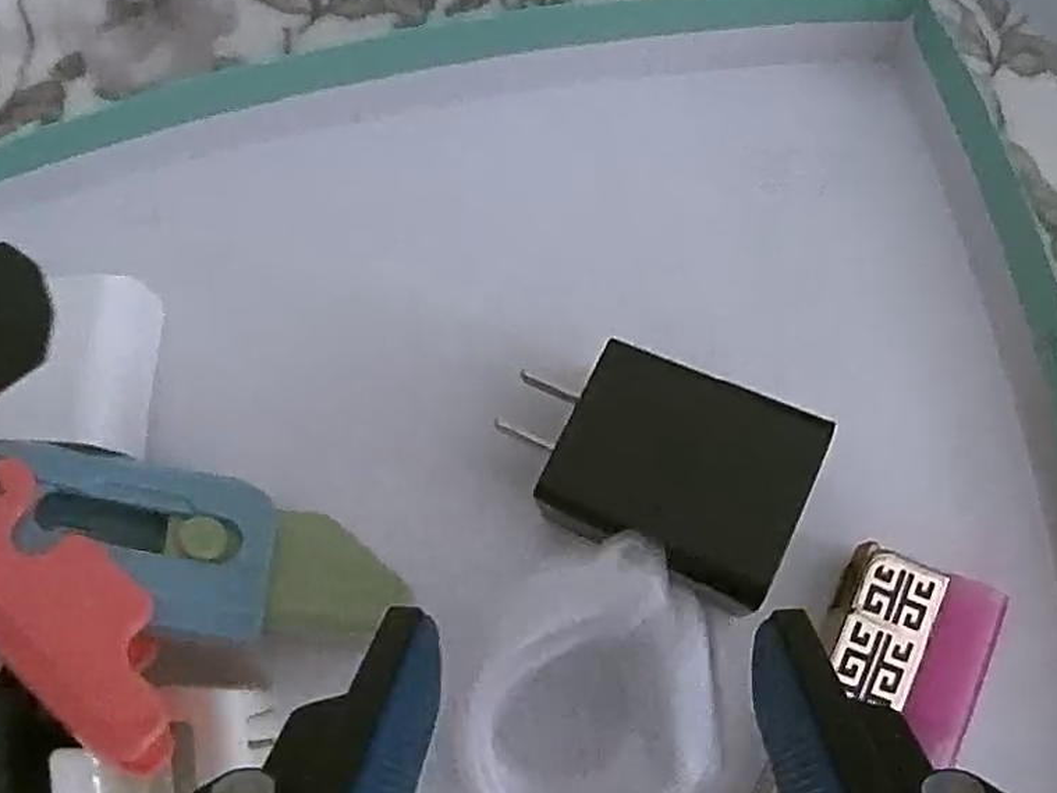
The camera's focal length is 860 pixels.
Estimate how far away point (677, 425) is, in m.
0.172
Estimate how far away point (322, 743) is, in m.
0.085
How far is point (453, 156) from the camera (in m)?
0.218
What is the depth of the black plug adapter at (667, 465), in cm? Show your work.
True size ≈ 5.0 cm
Opposite edges: (566, 422), (797, 520)
Size in pixels = sqrt((797 - 566)^2 + (520 - 422)^2) = 251 px
Distance from the camera = focal length * true size / size in pixels = 860 * 5.0 / 251 = 17.1 cm
